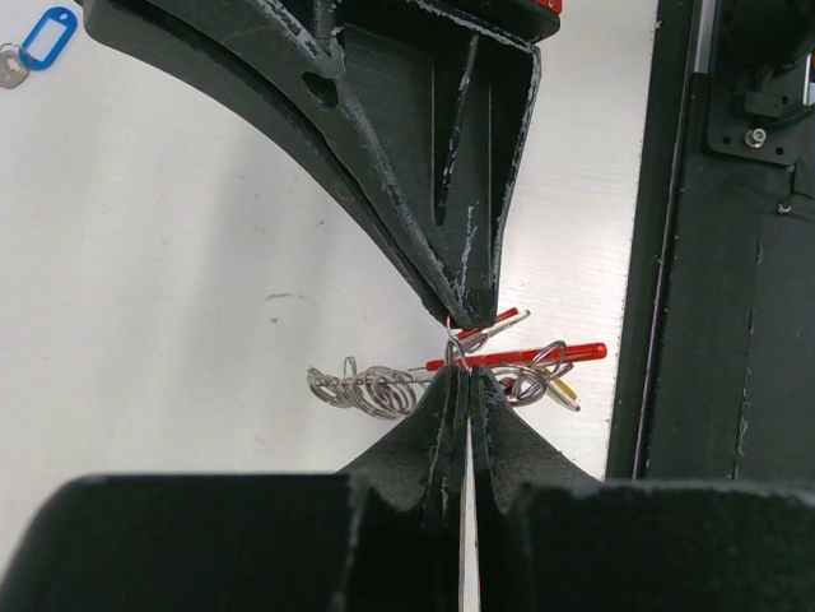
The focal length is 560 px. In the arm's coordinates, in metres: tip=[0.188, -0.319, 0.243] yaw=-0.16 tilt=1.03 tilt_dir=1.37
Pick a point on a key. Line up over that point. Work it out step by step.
Key: at (5, 75)
Spot straight below the gripper: (453, 386)
Offset right in the image ≈ -0.309 m
Offset up in the image ≈ 0.208 m
Image right, in the arm's axes = (cos(yaw), sin(yaw)) = (cos(-0.16), sin(-0.16)) = (0.987, -0.159)
Image up, in the arm's axes = (-sin(yaw), cos(yaw)) = (0.159, 0.987)
Move = offset right * image right + offset up * image up = -0.309 * (0.987, -0.159) + 0.208 * (0.159, 0.987) = (-0.272, 0.254) m
New position = tip + move = (0.188, -0.319) + (-0.272, 0.254) = (-0.084, -0.065) m
Length of the move = sqrt((-0.272)^2 + 0.254^2) = 0.372 m
Lined up before moving (within 0.02 m)? 0.372 >= 0.02, so no
